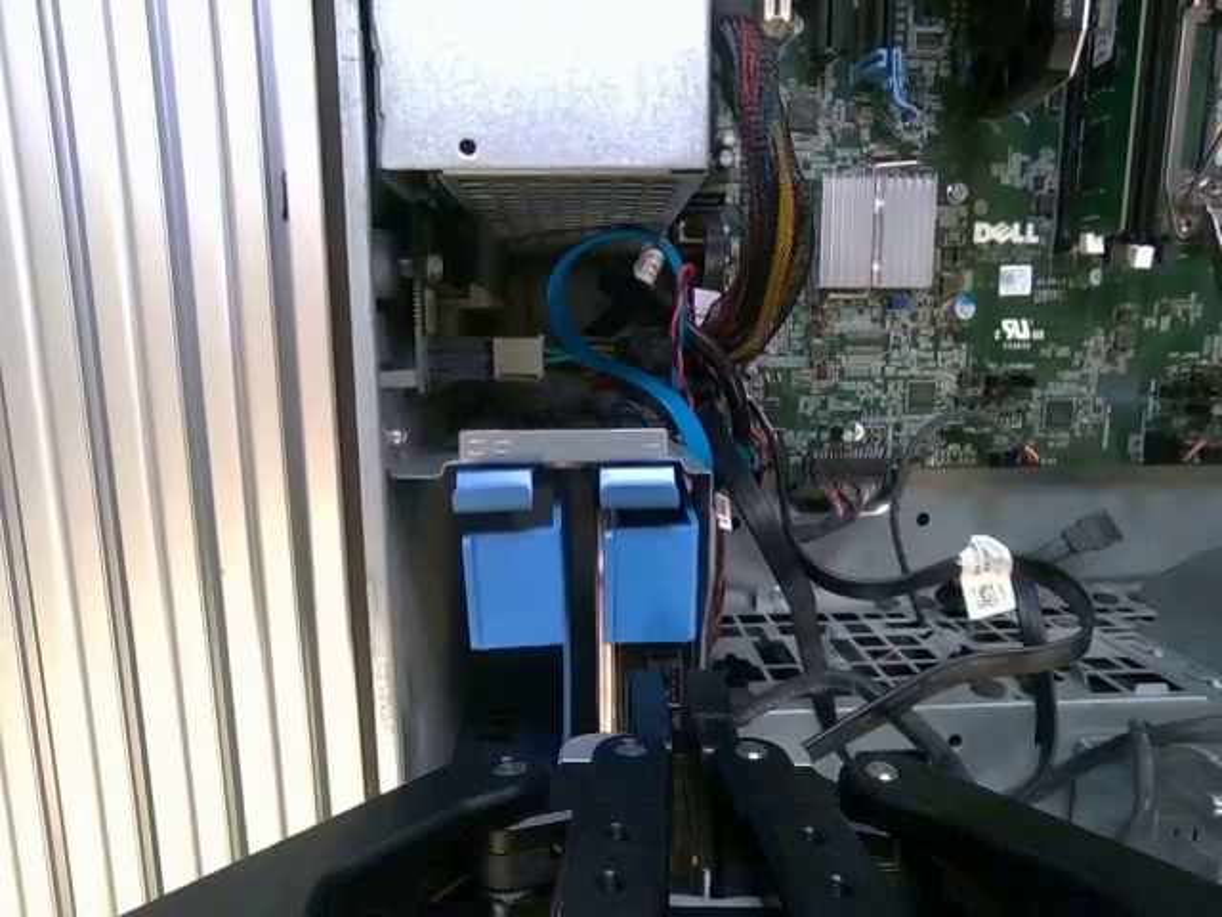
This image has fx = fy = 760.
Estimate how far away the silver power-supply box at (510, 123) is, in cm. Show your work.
Physical size ~ 6.1 cm
Opposite edges: (380, 123), (709, 123)
Size in the image = 709 - 380 = 329 px
Depth = focal length * physical size / size in the image = 760 * 6.1 / 329 = 14.1 cm
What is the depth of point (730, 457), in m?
0.205
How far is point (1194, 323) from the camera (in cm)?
29.9
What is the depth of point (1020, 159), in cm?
28.4
